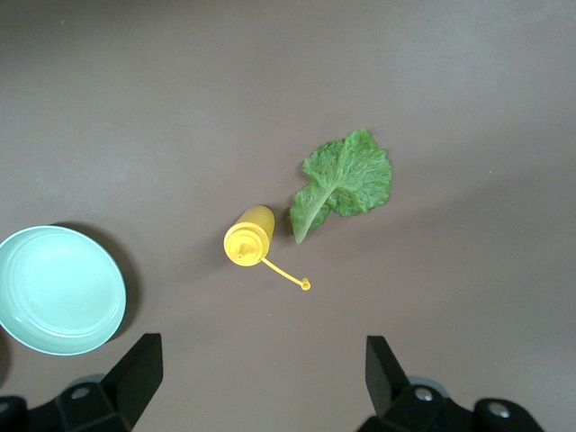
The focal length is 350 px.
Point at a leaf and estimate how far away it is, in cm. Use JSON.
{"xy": [348, 170], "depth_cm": 46.9}
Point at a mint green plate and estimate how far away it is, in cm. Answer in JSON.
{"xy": [63, 292], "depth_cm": 51.5}
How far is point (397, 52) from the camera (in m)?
0.459
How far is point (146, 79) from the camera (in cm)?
46.4
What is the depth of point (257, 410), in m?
0.561
